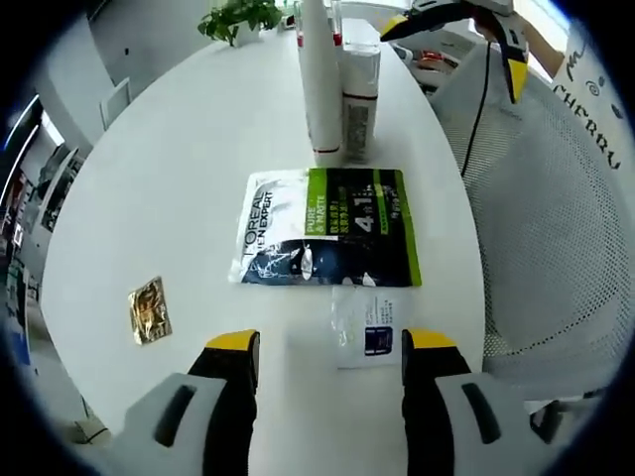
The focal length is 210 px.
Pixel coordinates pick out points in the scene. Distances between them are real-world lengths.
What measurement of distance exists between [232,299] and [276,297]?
39mm

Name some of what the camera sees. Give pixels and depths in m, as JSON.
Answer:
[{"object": "round white table", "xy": [149, 178], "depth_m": 0.233}]

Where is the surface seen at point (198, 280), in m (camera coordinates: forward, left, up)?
(0.167, 0.114, -0.039)

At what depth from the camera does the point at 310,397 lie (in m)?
0.125

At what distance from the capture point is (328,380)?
0.131m

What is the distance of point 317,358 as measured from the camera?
13.8 centimetres

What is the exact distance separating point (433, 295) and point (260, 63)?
605 millimetres

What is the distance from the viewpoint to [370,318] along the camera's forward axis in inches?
5.83

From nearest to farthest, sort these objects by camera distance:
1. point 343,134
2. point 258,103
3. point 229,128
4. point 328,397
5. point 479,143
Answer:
point 328,397
point 343,134
point 479,143
point 229,128
point 258,103

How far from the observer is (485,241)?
0.563 feet

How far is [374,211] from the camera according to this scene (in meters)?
0.182

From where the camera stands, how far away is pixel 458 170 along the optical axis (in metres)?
0.206

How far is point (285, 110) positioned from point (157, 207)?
22.4cm

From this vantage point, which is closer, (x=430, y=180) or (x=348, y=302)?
(x=348, y=302)

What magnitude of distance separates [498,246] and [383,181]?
142 mm

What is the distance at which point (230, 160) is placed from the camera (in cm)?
22.6

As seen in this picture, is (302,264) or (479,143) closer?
(302,264)

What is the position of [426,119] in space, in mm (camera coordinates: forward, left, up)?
(248, -154, 175)
